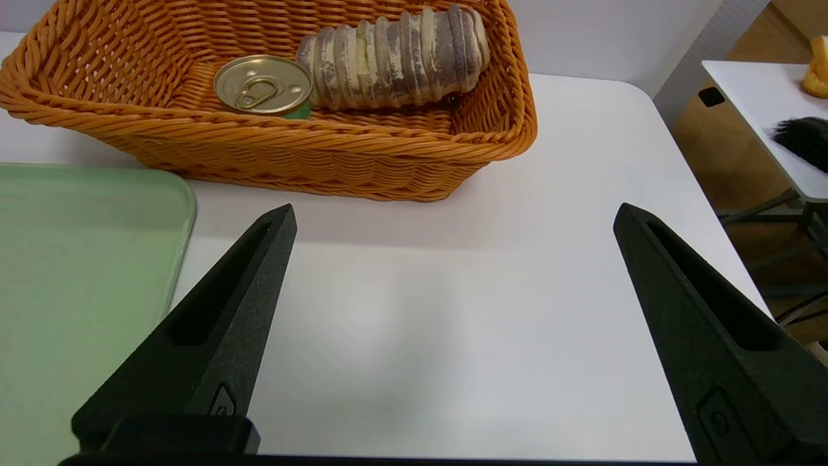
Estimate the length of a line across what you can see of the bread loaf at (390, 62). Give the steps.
Actual size ≈ 13.7 cm
Endpoints: (310, 79), (489, 42)
Size in the image = √((489 − 310)² + (79 − 42)²) = 183 px
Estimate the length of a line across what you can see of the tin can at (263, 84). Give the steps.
Actual size ≈ 6.8 cm
Endpoints: (213, 79), (311, 90)
Size in the image = √((311 − 213)² + (90 − 79)²) = 99 px
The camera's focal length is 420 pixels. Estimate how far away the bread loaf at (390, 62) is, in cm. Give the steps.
Depth = focal length × actual size ÷ size in the image = 420 × 13.7 ÷ 183 = 31.4 cm
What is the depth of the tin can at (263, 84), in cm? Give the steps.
Depth = focal length × actual size ÷ size in the image = 420 × 6.8 ÷ 99 = 28.8 cm
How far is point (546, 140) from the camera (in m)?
0.394
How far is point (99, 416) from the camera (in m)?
0.061
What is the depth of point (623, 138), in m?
0.409
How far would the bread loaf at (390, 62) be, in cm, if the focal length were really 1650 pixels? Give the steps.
Depth = focal length × actual size ÷ size in the image = 1650 × 13.7 ÷ 183 = 123.5 cm
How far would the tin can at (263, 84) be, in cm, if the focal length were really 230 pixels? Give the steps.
Depth = focal length × actual size ÷ size in the image = 230 × 6.8 ÷ 99 = 15.8 cm
